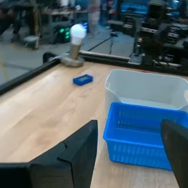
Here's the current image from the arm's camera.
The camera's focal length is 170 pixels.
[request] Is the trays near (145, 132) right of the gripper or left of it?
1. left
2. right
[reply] 2
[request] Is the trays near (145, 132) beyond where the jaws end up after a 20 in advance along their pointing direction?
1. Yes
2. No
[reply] 2
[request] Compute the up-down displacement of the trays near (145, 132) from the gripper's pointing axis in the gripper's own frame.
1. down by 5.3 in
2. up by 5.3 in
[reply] 1
